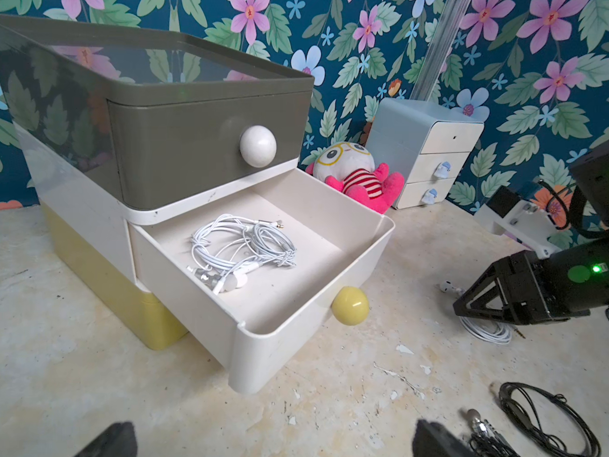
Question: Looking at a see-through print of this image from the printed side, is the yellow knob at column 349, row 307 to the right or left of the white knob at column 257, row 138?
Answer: right

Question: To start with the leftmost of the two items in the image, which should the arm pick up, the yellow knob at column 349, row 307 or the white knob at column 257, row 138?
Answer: the white knob

